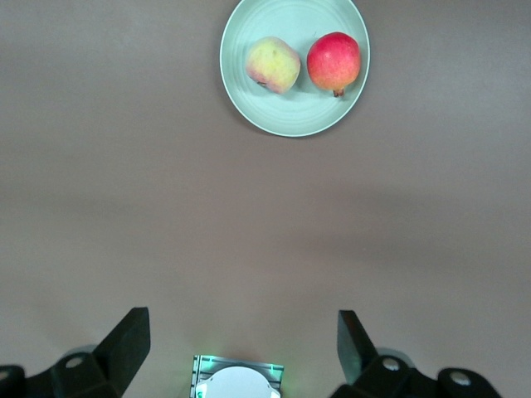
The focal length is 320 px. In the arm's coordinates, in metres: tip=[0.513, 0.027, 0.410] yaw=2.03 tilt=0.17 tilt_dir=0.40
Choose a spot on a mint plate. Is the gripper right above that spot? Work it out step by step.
Mint plate: at (290, 116)
Going straight down, the gripper lands at: (261, 168)
Gap right in the picture: about 0.051 m
Gap up in the picture: about 0.087 m
Picture right, in the arm's axes = (cos(yaw), sin(yaw)) = (cos(2.03), sin(2.03)) = (-0.443, 0.896)
Picture up, in the arm's axes = (-sin(yaw), cos(yaw)) = (-0.896, -0.443)
Move = gap right * picture right + gap up * picture up = 0.051 * (-0.443, 0.896) + 0.087 * (-0.896, -0.443) = (-0.101, 0.007) m
New position = tip + move = (0.513, 0.027) + (-0.101, 0.007) = (0.412, 0.034) m
Length of the move = sqrt((-0.101)^2 + 0.007^2) = 0.101 m
Lined up (within 0.02 m)? 0.101 >= 0.02, so no
